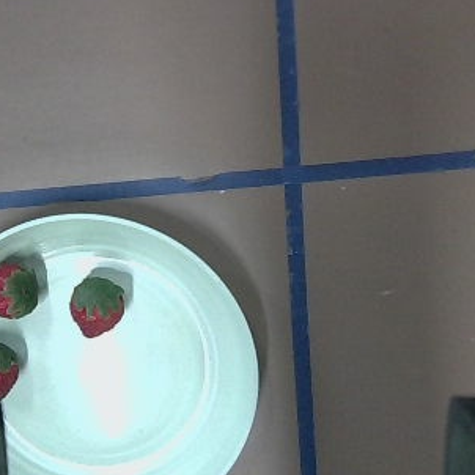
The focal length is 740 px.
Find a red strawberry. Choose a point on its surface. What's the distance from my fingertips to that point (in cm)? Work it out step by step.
Where the fingertips would meet: at (224, 413), depth ≈ 15.9 cm
Red strawberry: at (98, 299), depth ≈ 41.1 cm
Ahead = object depth − fingertip depth = 41.1 − 15.9 = 25.2 cm
Right of the fingertips ≈ -5.3 cm
Down from the fingertips ≈ -0.3 cm
Straight-line distance = √(ahead² + right² + down²) = √(25.2² + (-5.3)² + (-0.3)²) = 25.8 cm
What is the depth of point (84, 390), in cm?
45.0
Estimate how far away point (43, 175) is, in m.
0.429
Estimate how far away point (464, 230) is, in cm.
41.6
